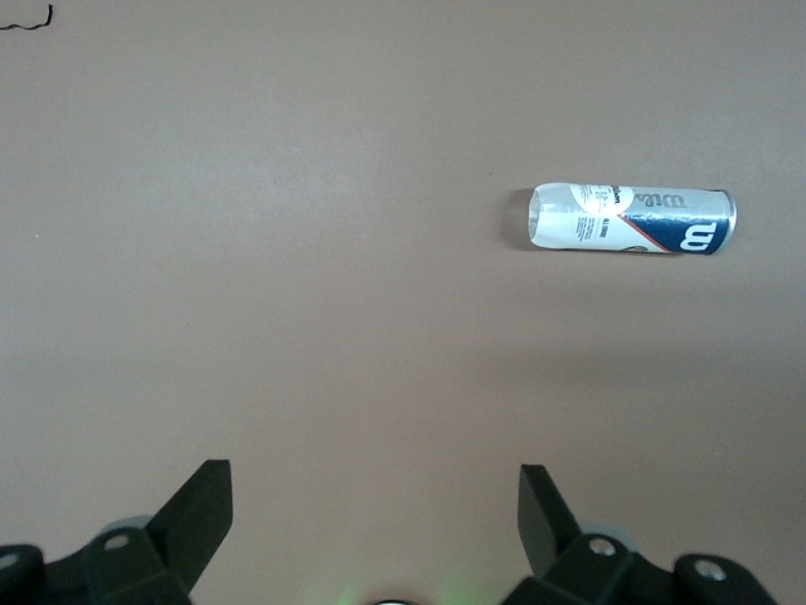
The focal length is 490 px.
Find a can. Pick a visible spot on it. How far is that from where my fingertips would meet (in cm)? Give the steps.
Where the fingertips would meet: at (376, 492), depth: about 16.4 cm
Can: at (577, 217), depth: about 53.7 cm
Ahead = object depth - fingertip depth = 53.7 - 16.4 = 37.3 cm
Right of the fingertips: about 19.8 cm
Down from the fingertips: about -16.2 cm
Distance = sqrt(ahead^2 + right^2 + down^2) = sqrt(37.3^2 + 19.8^2 + (-16.2)^2) = 45.2 cm
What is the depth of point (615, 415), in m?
0.647
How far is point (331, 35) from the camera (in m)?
0.588
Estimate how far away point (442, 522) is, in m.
0.686
